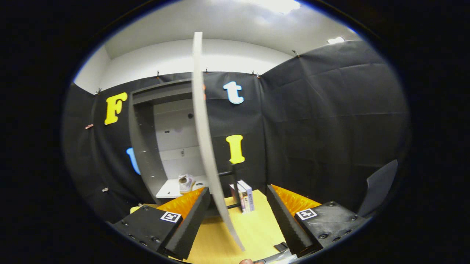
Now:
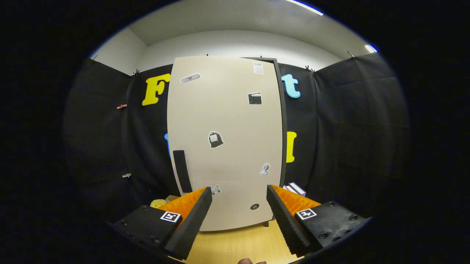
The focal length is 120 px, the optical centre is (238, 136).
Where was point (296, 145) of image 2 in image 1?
[244, 146]
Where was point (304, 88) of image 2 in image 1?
[248, 92]
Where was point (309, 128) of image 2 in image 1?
[256, 130]
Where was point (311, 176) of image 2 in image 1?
[267, 173]
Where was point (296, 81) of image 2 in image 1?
[239, 87]
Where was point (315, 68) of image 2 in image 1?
[261, 71]
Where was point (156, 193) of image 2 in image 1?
[132, 203]
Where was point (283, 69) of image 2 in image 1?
[227, 77]
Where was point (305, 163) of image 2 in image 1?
[258, 161]
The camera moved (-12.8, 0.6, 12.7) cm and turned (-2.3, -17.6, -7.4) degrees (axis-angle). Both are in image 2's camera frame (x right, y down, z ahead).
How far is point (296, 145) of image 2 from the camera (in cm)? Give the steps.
Match in image 1: (244, 146)
Lens distortion: too large to triangulate
Estimated depth ≈ 102.9 cm
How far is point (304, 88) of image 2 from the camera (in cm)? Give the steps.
Match in image 1: (248, 92)
Lens distortion: too large to triangulate
Estimated depth ≈ 101.9 cm
